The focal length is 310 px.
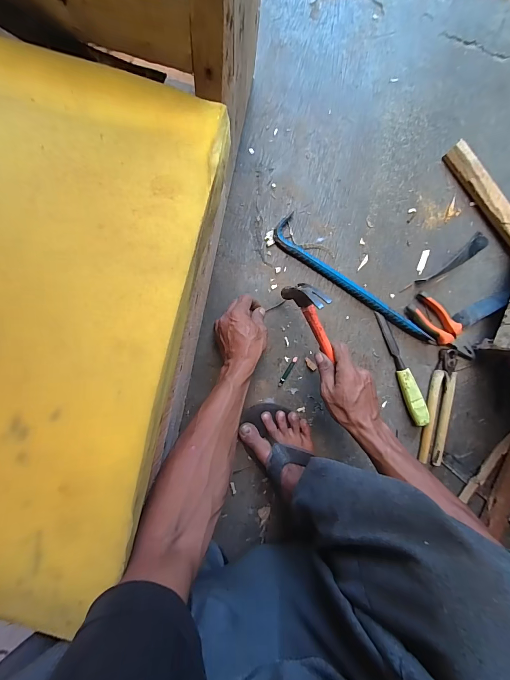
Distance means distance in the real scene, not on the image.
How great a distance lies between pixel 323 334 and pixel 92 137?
36.3 cm

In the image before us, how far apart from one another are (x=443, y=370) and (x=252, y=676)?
530 mm

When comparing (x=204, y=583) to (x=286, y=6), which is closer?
(x=204, y=583)

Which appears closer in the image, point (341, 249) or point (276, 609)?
point (276, 609)

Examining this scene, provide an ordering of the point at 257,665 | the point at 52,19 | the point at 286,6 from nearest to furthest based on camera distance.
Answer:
the point at 52,19 → the point at 257,665 → the point at 286,6

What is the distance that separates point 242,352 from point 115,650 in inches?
13.06

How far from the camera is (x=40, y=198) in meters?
0.26

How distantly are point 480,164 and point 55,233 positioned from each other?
674mm

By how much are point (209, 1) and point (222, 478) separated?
0.43m

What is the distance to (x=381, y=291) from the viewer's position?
1.893 feet

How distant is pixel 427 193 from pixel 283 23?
1.260 feet

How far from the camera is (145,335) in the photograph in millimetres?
269

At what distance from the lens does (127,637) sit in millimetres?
226

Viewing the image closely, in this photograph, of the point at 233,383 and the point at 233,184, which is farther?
the point at 233,184

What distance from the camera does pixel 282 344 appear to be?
57.0 cm

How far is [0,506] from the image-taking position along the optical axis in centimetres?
25.7

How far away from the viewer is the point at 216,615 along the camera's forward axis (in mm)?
340

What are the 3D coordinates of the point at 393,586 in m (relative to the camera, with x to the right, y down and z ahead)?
(0.102, 0.182, 0.230)

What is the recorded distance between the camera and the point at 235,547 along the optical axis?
1.924ft

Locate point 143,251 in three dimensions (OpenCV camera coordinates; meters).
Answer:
(-0.097, -0.077, 0.271)

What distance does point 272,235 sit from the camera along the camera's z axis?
0.55 meters

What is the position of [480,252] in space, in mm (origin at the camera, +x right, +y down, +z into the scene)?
(422, -163, 584)

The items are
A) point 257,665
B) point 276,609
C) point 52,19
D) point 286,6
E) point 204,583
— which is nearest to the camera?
point 52,19
